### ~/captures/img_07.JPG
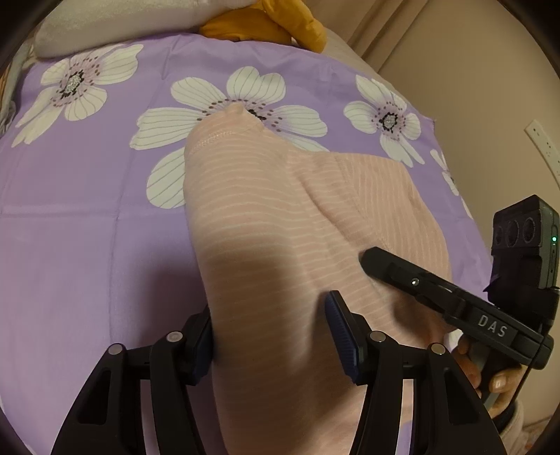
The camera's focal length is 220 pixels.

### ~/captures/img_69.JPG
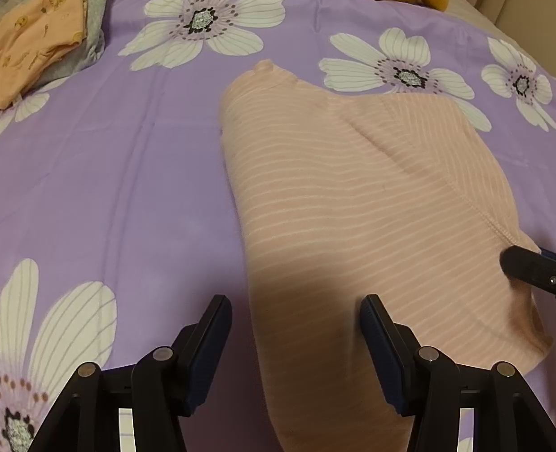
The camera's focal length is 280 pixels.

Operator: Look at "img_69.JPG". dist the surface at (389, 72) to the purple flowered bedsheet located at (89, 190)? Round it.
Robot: 35 centimeters
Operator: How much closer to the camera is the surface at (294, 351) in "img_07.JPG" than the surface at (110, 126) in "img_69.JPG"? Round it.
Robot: 12 centimeters
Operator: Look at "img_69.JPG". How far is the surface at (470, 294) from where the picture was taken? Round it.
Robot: 12 centimeters
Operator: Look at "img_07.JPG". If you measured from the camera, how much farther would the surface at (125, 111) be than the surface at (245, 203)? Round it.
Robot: 6 centimeters
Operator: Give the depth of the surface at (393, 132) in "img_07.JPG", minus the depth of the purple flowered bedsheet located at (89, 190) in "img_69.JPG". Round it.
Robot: 20 centimeters
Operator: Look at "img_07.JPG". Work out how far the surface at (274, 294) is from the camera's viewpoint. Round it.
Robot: 10 centimeters
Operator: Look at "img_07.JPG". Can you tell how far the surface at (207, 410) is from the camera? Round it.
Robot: 9 centimeters
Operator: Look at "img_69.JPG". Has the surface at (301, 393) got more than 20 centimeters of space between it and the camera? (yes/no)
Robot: no
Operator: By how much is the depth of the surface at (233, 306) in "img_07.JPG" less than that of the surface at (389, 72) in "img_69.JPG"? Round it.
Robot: 19 centimeters
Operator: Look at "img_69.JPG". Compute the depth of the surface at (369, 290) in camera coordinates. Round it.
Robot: 12 centimeters
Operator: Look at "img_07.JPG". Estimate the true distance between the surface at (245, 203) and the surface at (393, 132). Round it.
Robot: 44 centimeters
